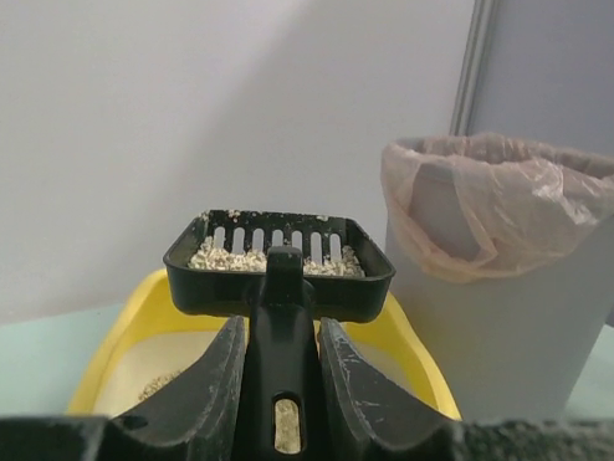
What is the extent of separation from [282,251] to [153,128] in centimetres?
52.8

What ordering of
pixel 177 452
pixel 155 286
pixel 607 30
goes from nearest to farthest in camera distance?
1. pixel 177 452
2. pixel 155 286
3. pixel 607 30

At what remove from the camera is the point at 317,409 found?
108mm

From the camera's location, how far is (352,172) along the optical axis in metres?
0.879

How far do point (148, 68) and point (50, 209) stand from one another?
21.4cm

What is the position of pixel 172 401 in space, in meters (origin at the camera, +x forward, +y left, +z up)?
(0.086, 0.025, -0.031)

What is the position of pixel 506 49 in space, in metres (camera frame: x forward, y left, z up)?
(0.917, -0.366, 0.333)

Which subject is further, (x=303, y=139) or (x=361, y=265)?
(x=303, y=139)

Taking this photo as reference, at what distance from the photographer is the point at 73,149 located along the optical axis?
23.16 inches

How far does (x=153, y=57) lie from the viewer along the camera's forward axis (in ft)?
2.011

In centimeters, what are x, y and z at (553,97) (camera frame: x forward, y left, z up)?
(86.0, -42.6, 22.9)

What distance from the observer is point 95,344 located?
1.869 feet

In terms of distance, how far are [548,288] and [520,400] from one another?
4.69 inches

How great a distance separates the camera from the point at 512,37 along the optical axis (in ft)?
2.965

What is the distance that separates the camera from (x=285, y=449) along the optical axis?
0.327ft

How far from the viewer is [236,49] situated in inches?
26.62

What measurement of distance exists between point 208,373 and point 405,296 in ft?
1.201

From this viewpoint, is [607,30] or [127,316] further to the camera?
[607,30]

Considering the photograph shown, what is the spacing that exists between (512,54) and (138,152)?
27.20 inches

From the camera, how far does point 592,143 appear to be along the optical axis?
819 mm

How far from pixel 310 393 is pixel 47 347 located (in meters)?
0.546

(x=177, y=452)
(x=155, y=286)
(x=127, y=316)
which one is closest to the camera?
(x=177, y=452)

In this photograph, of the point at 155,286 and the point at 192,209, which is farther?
the point at 192,209
